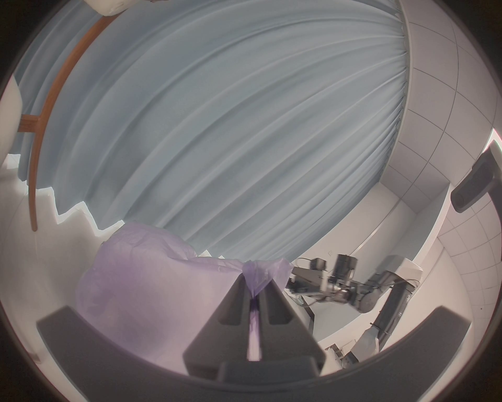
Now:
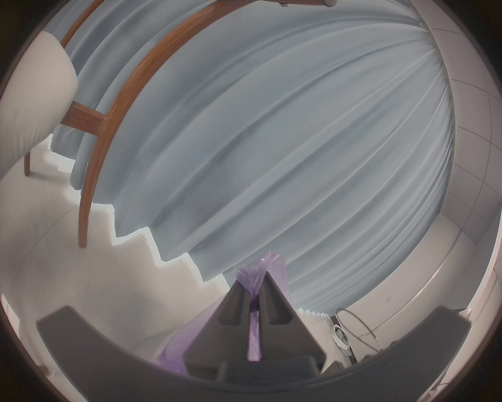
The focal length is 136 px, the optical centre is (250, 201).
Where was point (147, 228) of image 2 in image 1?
[82, 202]
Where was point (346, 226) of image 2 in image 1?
[268, 184]
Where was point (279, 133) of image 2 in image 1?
[182, 99]
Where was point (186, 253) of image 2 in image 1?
[121, 220]
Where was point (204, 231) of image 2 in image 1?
[128, 195]
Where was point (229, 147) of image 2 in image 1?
[139, 116]
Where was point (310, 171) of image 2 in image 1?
[218, 132]
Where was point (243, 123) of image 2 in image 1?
[150, 93]
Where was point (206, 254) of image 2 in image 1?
[136, 218]
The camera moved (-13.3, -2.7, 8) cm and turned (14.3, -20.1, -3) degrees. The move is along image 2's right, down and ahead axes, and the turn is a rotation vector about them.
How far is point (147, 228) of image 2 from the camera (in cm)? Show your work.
Match in image 1: (82, 202)
Lens distortion: too large to triangulate
Estimated depth: about 44.1 cm
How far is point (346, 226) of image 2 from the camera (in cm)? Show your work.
Match in image 1: (268, 184)
Lens distortion: too large to triangulate
Estimated depth: about 58.7 cm
